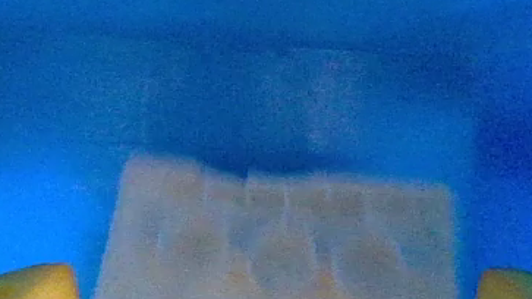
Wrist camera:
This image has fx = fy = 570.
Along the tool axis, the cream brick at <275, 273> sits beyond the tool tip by 21 millimetres.
